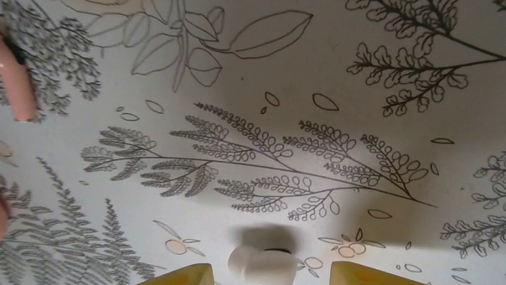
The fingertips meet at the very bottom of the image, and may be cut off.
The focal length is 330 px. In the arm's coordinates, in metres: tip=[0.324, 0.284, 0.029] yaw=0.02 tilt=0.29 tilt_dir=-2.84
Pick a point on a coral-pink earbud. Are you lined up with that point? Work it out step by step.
Coral-pink earbud: at (18, 85)
Spot straight below the gripper: (280, 251)
Offset right in the image ≈ -0.080 m
Offset up in the image ≈ 0.049 m
Image right, in the arm's axes = (cos(yaw), sin(yaw)) = (cos(0.02), sin(0.02)) = (1.000, 0.020)
Image up, in the arm's axes = (-sin(yaw), cos(yaw)) = (-0.020, 1.000)
Move = offset right * image right + offset up * image up = -0.080 * (1.000, 0.020) + 0.049 * (-0.020, 1.000) = (-0.081, 0.047) m
Goal = tip + move = (0.324, 0.284) + (-0.081, 0.047) = (0.243, 0.331) m
Distance to move = sqrt((-0.081)^2 + 0.047^2) = 0.094 m
Lined up (within 0.02 m)? 0.094 >= 0.02, so no
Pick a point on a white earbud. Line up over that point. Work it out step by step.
White earbud: at (264, 273)
Spot straight below the gripper: (280, 251)
Offset right in the image ≈ -0.004 m
Offset up in the image ≈ -0.005 m
Image right, in the arm's axes = (cos(yaw), sin(yaw)) = (cos(0.02), sin(0.02)) = (1.000, 0.020)
Image up, in the arm's axes = (-sin(yaw), cos(yaw)) = (-0.020, 1.000)
Move = offset right * image right + offset up * image up = -0.004 * (1.000, 0.020) + (-0.005) * (-0.020, 1.000) = (-0.004, -0.005) m
Goal = tip + move = (0.324, 0.284) + (-0.004, -0.005) = (0.320, 0.279) m
Distance to move = sqrt((-0.004)^2 + (-0.005)^2) = 0.006 m
Lined up already (within 0.02 m)? 0.006 < 0.02, so yes
